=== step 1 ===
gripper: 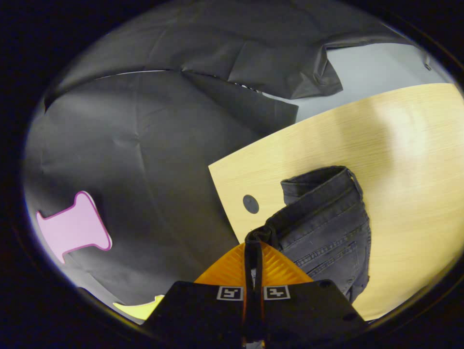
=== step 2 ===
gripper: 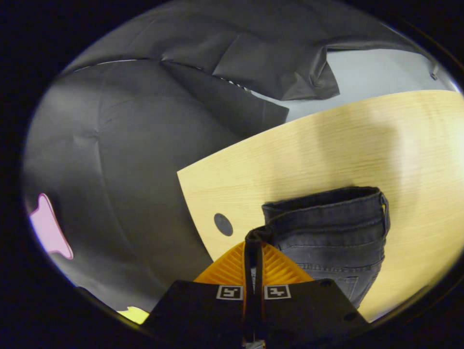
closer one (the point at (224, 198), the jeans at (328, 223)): the jeans at (328, 223)
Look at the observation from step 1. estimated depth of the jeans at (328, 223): 18cm
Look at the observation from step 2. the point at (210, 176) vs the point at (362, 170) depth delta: 18cm
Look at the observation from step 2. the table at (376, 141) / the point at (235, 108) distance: 54cm
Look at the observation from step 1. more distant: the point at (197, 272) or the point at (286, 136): the point at (197, 272)
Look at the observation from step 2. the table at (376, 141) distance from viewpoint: 10cm
